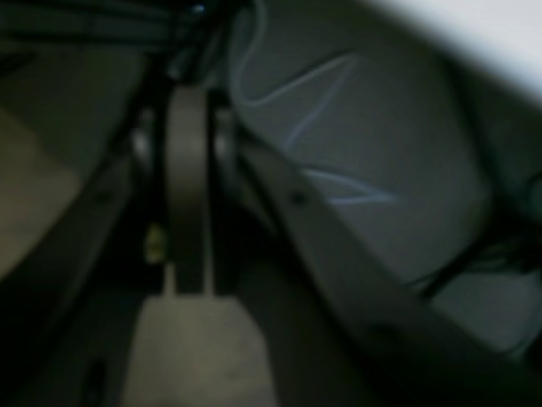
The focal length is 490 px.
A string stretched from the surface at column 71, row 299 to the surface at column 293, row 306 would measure 33 millimetres.
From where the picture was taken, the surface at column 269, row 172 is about 89 millimetres away.
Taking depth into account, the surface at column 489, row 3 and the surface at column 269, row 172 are 79 millimetres apart.
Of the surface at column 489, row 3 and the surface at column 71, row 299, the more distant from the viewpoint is the surface at column 489, row 3.
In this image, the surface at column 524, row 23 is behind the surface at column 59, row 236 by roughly 55 millimetres.
